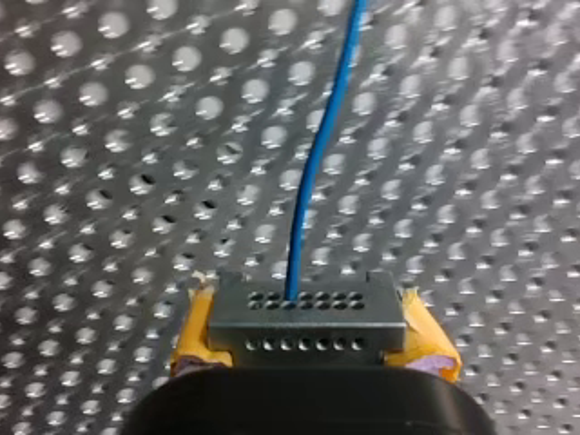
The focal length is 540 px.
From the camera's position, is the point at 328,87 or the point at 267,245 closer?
the point at 328,87

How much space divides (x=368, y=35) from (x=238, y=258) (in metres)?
0.110

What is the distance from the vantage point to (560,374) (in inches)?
11.17

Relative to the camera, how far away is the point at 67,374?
0.891 feet

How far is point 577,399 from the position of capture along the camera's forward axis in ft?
0.952

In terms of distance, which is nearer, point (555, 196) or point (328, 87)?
point (328, 87)

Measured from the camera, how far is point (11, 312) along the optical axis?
25.6 centimetres

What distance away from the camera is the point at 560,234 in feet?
0.823

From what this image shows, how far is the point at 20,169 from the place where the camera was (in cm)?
22.9

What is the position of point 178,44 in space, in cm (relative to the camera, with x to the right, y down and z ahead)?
(-4.3, -6.6, 21.2)

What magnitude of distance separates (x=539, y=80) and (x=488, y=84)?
0.81 inches

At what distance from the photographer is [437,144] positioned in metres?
0.232

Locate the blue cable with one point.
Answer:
(321, 147)

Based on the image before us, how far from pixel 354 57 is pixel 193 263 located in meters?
0.114

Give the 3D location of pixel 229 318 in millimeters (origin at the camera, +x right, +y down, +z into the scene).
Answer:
(-13, 21, 114)

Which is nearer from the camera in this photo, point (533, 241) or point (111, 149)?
point (111, 149)

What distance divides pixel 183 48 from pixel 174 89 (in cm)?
1.6

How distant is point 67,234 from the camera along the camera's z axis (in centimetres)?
24.2
